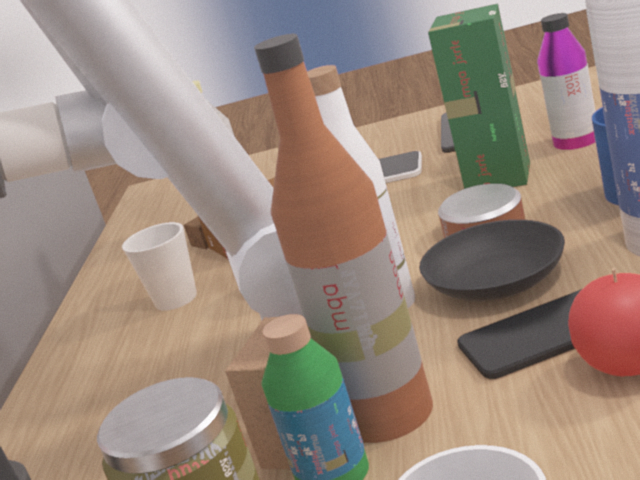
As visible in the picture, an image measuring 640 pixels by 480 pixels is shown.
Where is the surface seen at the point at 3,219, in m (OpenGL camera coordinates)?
(-0.383, 0.025, -1.193)

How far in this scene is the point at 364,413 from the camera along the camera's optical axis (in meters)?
0.73

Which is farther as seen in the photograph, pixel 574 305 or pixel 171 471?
pixel 574 305

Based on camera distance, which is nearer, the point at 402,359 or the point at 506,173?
the point at 402,359

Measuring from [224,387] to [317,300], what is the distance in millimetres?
215

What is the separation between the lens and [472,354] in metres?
0.80

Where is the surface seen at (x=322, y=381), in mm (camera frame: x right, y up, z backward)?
(2, -95, -663)

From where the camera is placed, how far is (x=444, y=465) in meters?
0.55

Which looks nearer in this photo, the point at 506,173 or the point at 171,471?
the point at 171,471

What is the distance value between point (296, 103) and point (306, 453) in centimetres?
23.9

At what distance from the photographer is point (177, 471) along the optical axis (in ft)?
1.86

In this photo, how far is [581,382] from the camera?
0.73 metres

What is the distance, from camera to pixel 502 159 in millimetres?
1085

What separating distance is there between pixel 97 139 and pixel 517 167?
511 millimetres

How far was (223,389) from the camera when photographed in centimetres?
86.9

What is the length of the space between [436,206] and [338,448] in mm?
479

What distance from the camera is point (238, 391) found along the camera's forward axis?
716mm
